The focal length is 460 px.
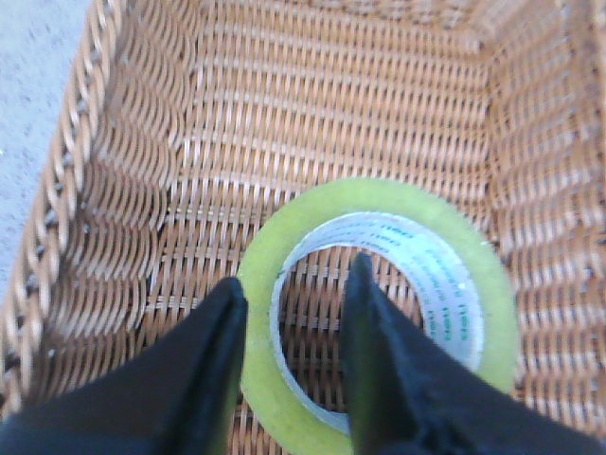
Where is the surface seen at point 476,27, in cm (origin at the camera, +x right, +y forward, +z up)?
(10.4, 28.1, 10.7)

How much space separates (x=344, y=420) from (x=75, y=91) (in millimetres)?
160

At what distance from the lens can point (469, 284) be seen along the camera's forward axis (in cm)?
18.2

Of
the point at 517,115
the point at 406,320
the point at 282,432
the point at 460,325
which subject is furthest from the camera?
the point at 517,115

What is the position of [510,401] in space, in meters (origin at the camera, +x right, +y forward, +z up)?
(0.031, 0.071, -0.030)

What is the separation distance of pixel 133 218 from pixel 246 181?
60 mm

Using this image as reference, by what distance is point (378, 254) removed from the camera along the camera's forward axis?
0.233 m

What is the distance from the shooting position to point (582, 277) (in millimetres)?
207

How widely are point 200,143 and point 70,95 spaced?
74 mm

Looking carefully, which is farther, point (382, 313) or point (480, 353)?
point (480, 353)

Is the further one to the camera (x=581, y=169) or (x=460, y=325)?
(x=581, y=169)

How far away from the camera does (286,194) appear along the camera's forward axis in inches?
9.50

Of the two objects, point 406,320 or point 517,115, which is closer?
point 406,320

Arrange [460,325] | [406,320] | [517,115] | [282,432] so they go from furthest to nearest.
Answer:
[517,115], [460,325], [282,432], [406,320]

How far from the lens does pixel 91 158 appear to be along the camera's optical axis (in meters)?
0.179

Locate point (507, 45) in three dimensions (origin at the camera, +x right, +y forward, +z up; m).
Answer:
(0.118, 0.273, 0.094)

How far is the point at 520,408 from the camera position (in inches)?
2.72

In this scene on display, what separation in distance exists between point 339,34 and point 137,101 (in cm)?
12.9

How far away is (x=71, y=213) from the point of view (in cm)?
16.9

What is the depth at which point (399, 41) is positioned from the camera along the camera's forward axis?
0.280 meters

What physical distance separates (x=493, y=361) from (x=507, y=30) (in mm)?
193

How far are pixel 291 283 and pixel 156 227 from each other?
0.070m

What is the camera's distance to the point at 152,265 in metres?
0.218
